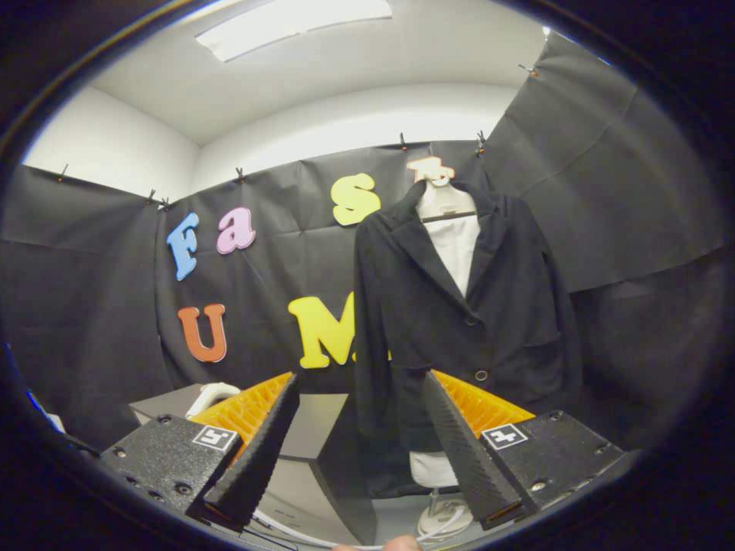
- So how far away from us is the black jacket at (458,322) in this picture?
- 44.8 cm
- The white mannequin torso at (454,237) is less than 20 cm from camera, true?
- no
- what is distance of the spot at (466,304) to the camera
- 43.7 cm
